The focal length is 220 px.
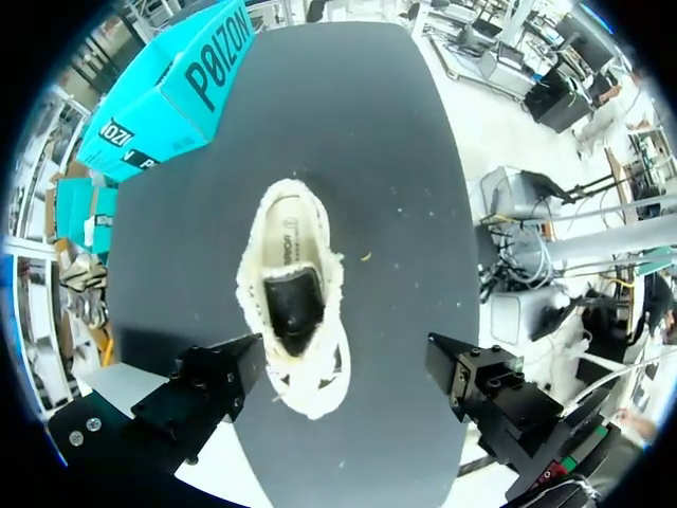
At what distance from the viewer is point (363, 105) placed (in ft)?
0.952

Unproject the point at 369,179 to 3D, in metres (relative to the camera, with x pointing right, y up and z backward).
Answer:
(0.032, 0.105, -0.278)

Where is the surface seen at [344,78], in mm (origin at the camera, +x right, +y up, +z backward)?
(-1, 316, -296)

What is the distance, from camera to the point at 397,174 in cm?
28.0

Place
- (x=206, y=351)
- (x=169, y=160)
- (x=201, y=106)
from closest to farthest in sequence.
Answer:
(x=206, y=351) < (x=201, y=106) < (x=169, y=160)

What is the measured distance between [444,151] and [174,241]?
1.414 ft

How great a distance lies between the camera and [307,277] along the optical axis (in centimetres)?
19.7

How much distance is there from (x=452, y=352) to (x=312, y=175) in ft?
0.862

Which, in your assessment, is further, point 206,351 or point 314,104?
point 314,104

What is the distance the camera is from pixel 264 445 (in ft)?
0.778

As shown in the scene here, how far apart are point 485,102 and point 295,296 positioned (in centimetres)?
190.0

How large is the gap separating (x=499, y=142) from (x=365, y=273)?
1550mm

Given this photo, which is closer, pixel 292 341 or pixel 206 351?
pixel 206 351

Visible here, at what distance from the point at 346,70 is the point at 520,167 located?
57.88 inches

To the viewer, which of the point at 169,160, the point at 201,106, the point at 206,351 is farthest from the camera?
the point at 169,160

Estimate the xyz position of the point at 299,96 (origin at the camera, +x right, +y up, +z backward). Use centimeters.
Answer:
(-7.4, 26.7, -29.0)

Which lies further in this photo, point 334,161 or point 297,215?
point 334,161

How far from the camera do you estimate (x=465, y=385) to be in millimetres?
64

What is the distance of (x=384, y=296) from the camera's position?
26.5 cm

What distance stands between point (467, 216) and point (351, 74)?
1.029 ft

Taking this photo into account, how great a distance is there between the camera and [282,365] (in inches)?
6.78

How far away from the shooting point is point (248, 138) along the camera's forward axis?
281 mm

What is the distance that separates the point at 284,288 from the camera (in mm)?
192
